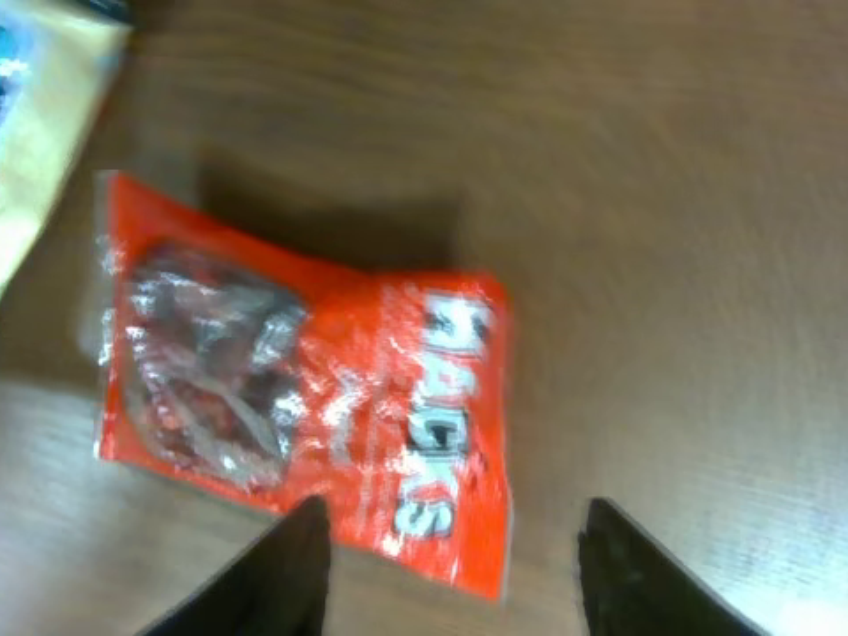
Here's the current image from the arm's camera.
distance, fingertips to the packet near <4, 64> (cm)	20.6
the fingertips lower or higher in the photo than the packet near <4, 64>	lower
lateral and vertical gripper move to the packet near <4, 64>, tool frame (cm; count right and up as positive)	[-14.6, 6.9]
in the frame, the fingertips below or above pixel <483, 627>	above
